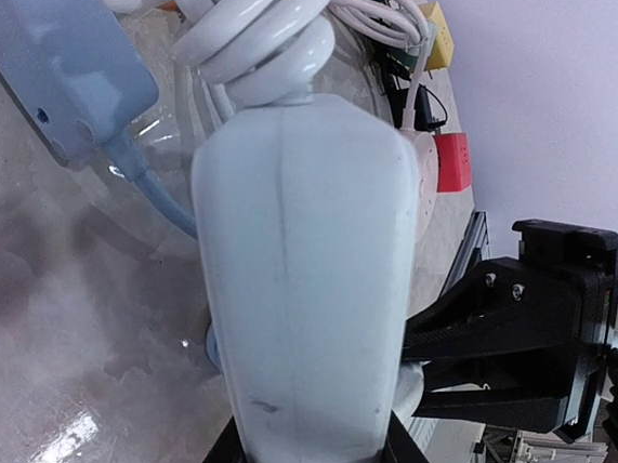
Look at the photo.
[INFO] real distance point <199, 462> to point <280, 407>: 15.1 cm
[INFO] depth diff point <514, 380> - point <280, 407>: 8.5 cm
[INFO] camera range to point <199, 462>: 17.2 cm
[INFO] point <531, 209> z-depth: 67.5 cm
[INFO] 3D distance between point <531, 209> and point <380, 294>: 75.8 cm
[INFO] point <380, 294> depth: 5.6 cm
